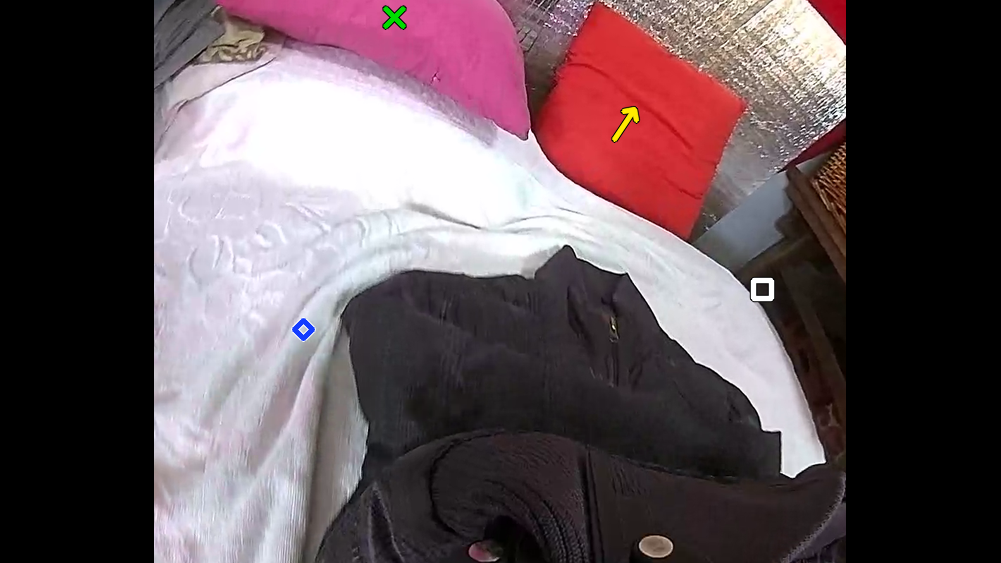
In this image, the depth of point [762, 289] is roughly 111 centimeters.
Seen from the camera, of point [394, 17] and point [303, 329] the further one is point [394, 17].
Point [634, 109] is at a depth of 74 centimeters.
